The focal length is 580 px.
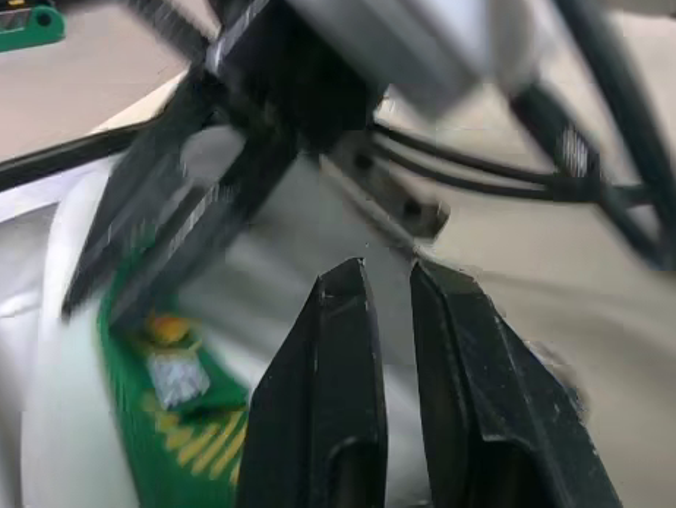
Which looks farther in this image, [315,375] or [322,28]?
[322,28]

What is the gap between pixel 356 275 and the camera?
0.277 feet

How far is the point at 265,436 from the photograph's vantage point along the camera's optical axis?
0.208 ft

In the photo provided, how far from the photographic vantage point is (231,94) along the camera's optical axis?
130 mm

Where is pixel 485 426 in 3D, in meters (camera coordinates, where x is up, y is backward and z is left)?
(-0.019, -0.062, -0.016)

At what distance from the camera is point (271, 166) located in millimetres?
125

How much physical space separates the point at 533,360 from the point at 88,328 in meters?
0.089

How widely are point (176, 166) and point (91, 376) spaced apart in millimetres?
47

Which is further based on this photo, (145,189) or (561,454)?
(145,189)

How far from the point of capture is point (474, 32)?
0.092 m

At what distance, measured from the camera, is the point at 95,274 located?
12.3 cm

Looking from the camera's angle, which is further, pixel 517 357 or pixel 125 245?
pixel 125 245

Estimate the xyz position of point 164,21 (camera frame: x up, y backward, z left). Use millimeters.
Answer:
(55, -134, 41)

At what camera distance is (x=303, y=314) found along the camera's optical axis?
82mm

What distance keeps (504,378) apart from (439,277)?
22 millimetres

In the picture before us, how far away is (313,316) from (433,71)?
1.86 inches

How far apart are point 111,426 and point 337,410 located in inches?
2.53

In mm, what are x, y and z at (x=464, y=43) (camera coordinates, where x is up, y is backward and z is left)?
(34, -92, -20)

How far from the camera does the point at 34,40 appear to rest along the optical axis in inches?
15.66

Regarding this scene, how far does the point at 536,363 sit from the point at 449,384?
0.038ft

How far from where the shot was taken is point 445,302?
0.080 m
